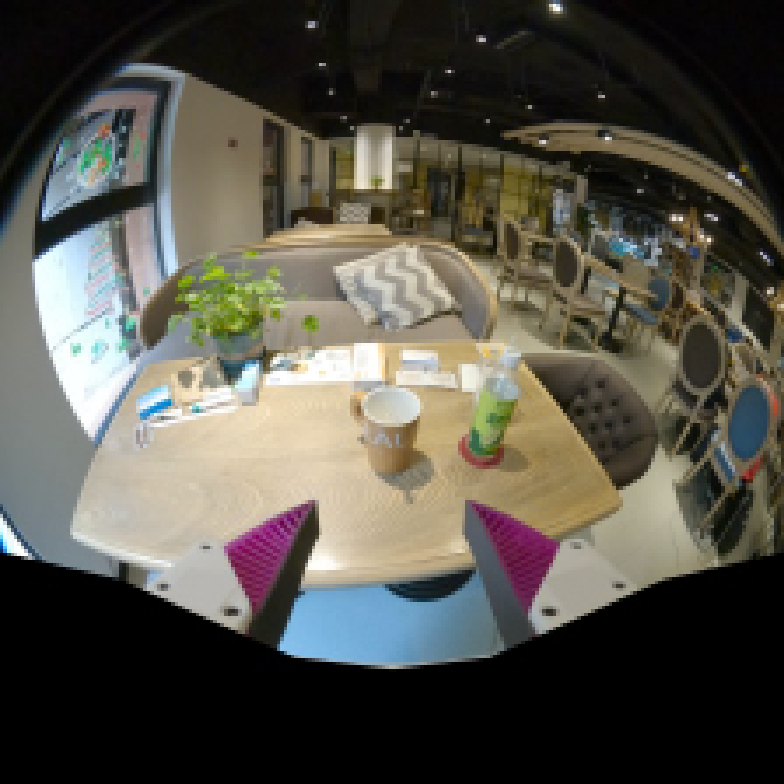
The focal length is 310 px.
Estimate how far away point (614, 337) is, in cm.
286.5
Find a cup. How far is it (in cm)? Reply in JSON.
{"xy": [386, 435], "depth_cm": 44.7}
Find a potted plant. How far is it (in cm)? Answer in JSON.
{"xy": [229, 309], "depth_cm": 60.2}
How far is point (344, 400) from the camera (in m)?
0.666
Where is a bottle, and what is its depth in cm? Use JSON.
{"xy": [498, 397], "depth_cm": 45.2}
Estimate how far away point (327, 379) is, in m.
0.721
